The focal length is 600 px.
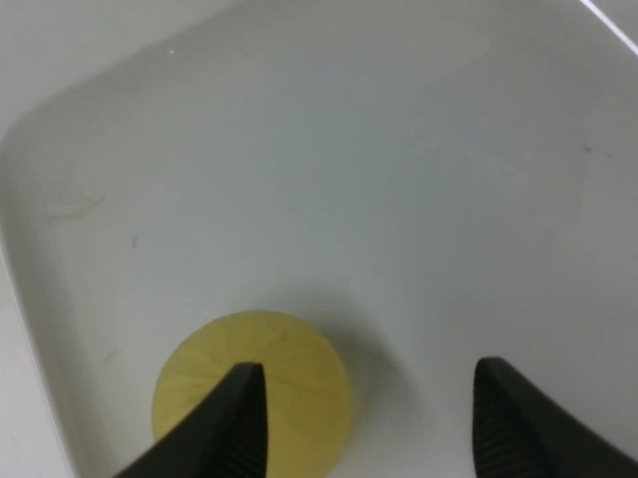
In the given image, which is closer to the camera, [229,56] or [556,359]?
[556,359]

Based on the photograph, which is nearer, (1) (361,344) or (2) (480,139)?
(1) (361,344)

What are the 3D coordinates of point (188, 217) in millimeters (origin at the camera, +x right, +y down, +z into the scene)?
(-50, -8, 234)

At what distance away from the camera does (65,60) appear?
0.931 feet

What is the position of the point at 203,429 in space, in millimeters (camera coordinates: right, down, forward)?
(-17, 28, 90)

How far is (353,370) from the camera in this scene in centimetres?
19.8

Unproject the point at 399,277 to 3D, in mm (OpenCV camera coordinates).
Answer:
(28, 14, 208)

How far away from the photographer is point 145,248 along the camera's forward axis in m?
0.232

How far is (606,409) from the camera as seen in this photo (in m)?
0.179

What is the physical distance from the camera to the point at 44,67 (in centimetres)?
28.4

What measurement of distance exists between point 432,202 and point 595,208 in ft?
0.181

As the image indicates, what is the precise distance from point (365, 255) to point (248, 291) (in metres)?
0.044

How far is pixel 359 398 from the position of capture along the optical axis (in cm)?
19.4

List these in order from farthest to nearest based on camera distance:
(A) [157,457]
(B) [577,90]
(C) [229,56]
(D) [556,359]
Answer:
(C) [229,56]
(B) [577,90]
(D) [556,359]
(A) [157,457]

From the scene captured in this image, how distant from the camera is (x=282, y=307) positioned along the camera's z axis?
212 mm

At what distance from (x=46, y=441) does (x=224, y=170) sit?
0.115m

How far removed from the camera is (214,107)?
0.255 m

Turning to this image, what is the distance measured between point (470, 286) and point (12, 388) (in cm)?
16.5

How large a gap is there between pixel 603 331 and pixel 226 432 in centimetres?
14.3

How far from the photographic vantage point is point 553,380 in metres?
0.185

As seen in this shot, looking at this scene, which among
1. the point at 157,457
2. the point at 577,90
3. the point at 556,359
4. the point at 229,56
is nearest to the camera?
the point at 157,457

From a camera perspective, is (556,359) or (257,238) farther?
(257,238)
